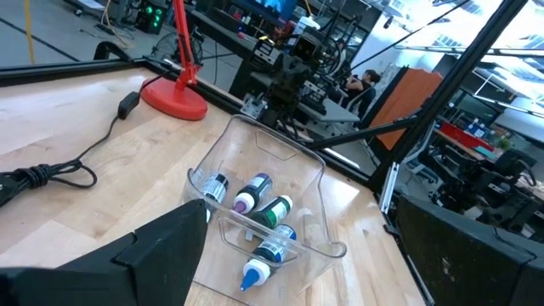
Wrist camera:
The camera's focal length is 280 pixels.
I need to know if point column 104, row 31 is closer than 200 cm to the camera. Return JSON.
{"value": false}
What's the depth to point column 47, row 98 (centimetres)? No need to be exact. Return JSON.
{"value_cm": 41}
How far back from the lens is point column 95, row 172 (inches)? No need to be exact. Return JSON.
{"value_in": 13}
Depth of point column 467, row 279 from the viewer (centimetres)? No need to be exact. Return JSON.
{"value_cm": 7}
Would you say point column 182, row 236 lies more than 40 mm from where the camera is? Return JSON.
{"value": true}
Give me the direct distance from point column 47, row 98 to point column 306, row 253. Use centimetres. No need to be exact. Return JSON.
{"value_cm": 44}
